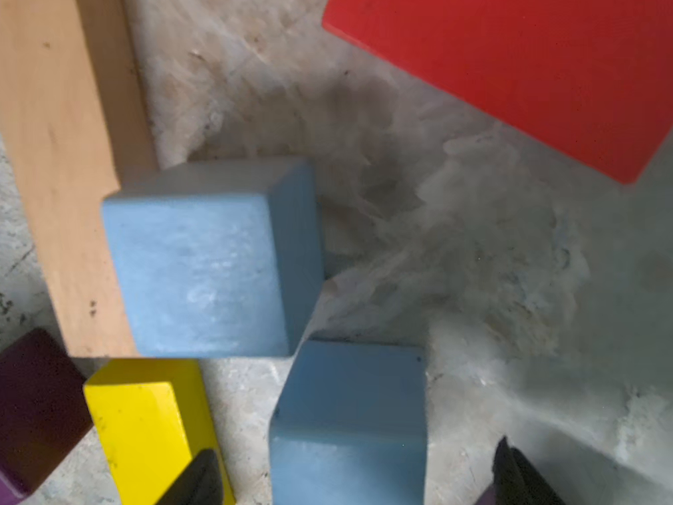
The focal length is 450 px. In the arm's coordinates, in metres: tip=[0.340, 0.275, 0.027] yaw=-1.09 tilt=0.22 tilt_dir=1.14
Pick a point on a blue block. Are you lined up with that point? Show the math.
Blue block: at (347, 424)
Going straight down, the gripper lands at: (350, 474)
Offset right in the picture ≈ 0.000 m
Offset up in the picture ≈ 0.017 m
Picture right, in the arm's axes = (cos(yaw), sin(yaw)) = (cos(-1.09), sin(-1.09)) = (0.462, -0.887)
Picture up, in the arm's axes = (-sin(yaw), cos(yaw)) = (0.887, 0.462)
Move = offset right · picture right + offset up · picture up = 0.000 · (0.462, -0.887) + 0.017 · (0.887, 0.462) = (0.015, 0.008) m
Goal = tip + move = (0.340, 0.275) + (0.015, 0.008) = (0.355, 0.283) m
Distance to move = √(0.015² + 0.008²) = 0.017 m
Lined up (within 0.02 m)? 0.017 < 0.02, so yes
